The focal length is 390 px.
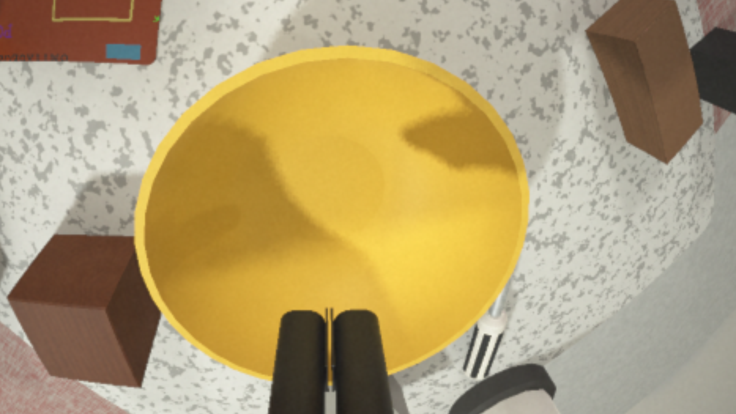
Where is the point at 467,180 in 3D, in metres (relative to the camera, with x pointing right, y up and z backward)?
(0.037, 0.010, -0.141)

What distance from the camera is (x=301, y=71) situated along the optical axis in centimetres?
10.7

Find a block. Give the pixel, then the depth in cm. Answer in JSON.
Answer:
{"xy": [89, 309], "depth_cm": 10.8}

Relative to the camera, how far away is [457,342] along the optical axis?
8.95 inches

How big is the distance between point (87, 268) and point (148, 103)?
7.1 cm

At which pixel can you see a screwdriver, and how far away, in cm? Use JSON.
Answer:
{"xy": [487, 337], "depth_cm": 20.5}

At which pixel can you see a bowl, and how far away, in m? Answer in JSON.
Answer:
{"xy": [331, 205], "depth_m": 0.159}

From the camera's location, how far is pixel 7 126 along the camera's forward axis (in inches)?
4.41

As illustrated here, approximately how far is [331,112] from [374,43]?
31mm

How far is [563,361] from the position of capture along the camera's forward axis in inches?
79.92

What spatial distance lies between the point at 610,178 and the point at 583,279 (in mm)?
73

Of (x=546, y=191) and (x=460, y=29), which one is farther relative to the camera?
(x=546, y=191)

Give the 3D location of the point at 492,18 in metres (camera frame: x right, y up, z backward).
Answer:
(0.051, 0.075, -0.137)

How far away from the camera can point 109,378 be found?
0.416 feet

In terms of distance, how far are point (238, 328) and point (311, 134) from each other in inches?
3.15

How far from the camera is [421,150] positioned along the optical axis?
14.7cm

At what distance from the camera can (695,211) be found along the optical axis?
23.1 centimetres

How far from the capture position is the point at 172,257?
118 mm

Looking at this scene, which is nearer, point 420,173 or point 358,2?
point 358,2
